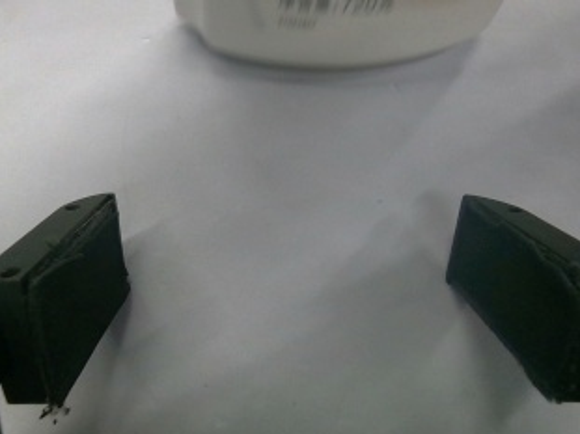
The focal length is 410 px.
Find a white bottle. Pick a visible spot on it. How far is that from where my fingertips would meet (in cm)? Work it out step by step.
Where the fingertips would meet: pixel (297, 230), depth: about 11.2 cm
White bottle: pixel (297, 32), depth: about 12.4 cm
Ahead = object depth - fingertip depth = 12.4 - 11.2 = 1.2 cm
Right of the fingertips: about 0.1 cm
Down from the fingertips: about -6.1 cm
Straight-line distance = sqrt(ahead^2 + right^2 + down^2) = sqrt(1.2^2 + 0.1^2 + (-6.1)^2) = 6.2 cm
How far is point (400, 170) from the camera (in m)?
0.115
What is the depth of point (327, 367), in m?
0.093
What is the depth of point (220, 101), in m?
0.124
